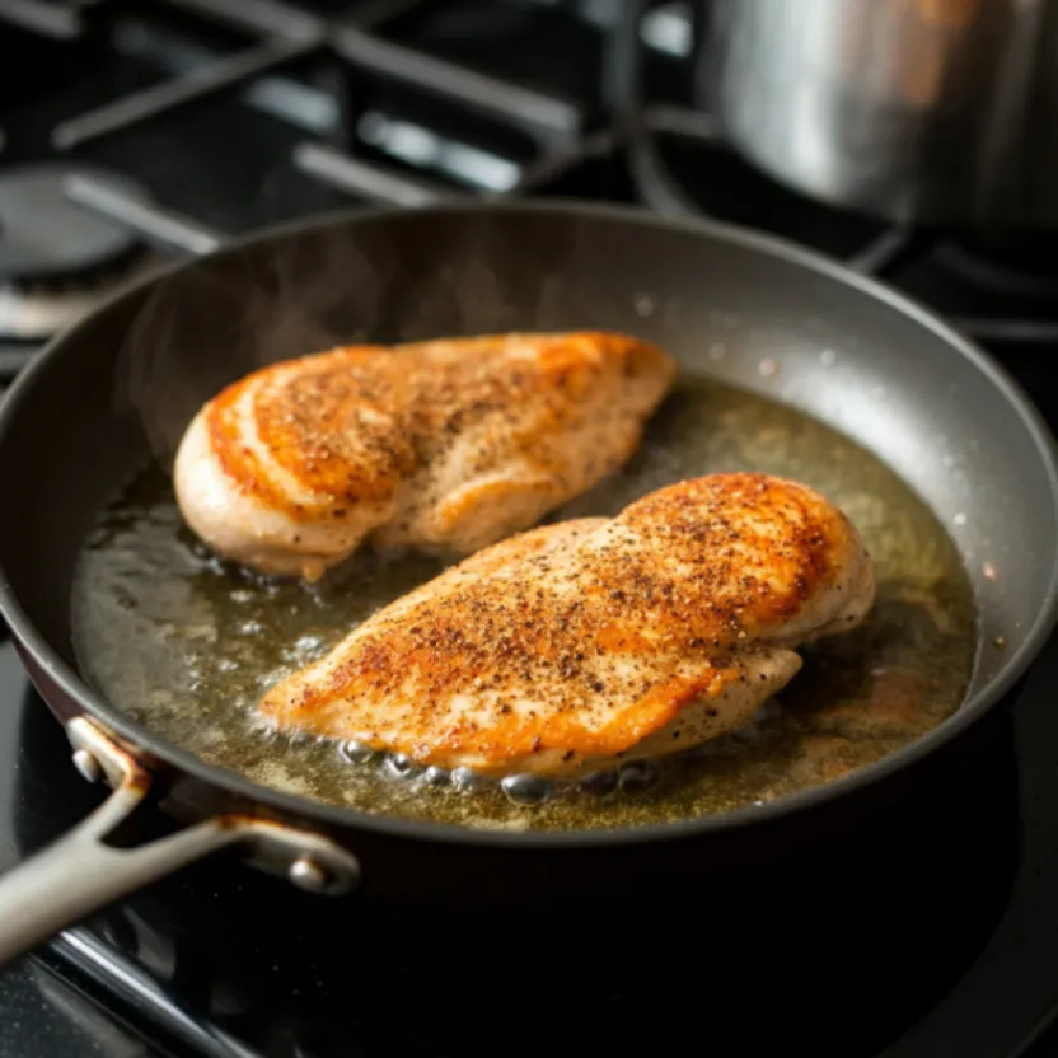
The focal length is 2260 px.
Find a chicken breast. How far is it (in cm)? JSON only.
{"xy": [595, 636], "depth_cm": 59.1}
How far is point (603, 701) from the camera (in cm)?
57.5
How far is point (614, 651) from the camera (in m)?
0.59
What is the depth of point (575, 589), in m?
0.60
